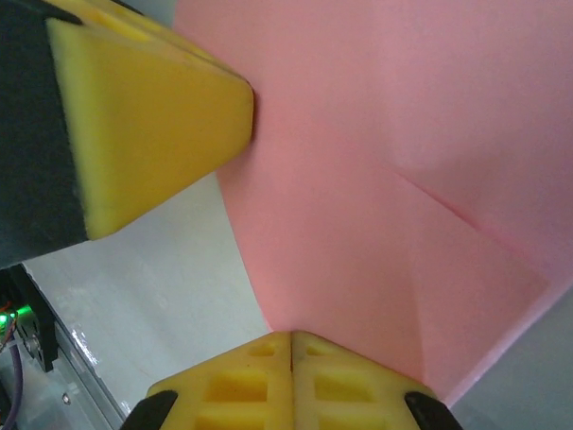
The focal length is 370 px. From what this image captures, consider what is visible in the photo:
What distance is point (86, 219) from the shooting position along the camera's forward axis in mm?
64

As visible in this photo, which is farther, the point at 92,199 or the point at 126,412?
the point at 126,412

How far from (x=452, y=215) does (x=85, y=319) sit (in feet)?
0.727

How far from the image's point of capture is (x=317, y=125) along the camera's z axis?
74 millimetres

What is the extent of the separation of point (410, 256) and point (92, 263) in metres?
0.167

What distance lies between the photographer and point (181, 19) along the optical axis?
0.302ft

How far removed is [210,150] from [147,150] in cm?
1.5

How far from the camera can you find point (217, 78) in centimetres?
7.1

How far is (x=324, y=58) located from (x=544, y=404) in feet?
0.227

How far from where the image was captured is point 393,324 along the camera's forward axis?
74 millimetres

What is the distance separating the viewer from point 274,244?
0.091 metres

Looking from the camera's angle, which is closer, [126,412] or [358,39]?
[358,39]

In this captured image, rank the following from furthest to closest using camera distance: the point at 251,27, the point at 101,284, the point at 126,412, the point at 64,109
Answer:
the point at 126,412, the point at 101,284, the point at 251,27, the point at 64,109

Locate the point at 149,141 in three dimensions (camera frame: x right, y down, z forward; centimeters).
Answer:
(-2.4, -1.3, 6.4)

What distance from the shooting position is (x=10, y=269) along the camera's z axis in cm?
29.4

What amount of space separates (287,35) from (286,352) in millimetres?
65

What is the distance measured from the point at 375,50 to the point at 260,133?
0.105 ft

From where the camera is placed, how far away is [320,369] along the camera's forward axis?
0.235 feet

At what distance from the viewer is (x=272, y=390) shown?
6.5 cm

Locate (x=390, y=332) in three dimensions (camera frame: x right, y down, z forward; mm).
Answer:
(21, 24, 75)

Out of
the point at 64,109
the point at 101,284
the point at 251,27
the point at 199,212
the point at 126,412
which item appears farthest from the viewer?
the point at 126,412

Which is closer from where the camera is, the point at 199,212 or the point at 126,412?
the point at 199,212

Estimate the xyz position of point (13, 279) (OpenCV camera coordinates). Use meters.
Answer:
(-0.217, 0.051, 0.293)
